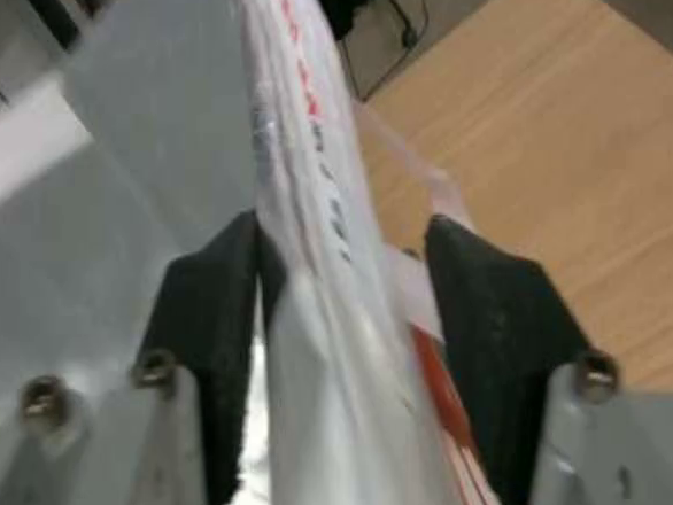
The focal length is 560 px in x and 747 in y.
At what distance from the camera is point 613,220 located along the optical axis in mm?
399

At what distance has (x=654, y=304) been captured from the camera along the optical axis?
0.351m

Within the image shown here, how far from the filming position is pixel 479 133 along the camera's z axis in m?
0.530

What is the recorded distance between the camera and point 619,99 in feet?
1.496

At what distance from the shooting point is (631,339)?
1.142 ft

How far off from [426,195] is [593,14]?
0.202 meters

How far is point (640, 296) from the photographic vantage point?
359 millimetres

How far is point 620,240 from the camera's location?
0.388 metres

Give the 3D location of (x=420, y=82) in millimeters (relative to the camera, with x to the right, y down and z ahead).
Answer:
(95, -146, 637)

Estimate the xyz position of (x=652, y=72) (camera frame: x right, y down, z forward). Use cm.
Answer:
(24.8, -10.7, 45.0)

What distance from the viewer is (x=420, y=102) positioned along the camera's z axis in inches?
24.29

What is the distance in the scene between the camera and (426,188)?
52.1 cm

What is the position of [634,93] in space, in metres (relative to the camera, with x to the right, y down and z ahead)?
(0.234, -0.094, 0.450)
